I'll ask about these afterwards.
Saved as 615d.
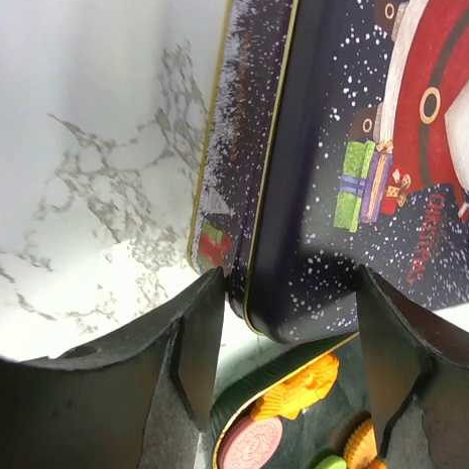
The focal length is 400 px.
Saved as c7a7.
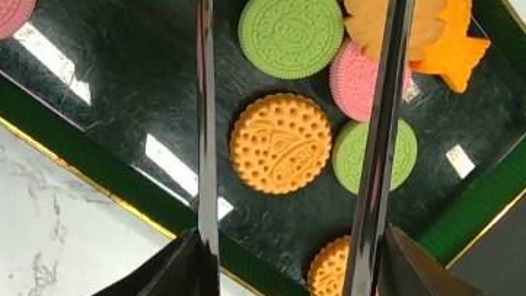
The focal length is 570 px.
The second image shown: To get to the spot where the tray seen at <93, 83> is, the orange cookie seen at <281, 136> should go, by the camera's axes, 3 inches to the left, 1 inch up and 1 inch back.
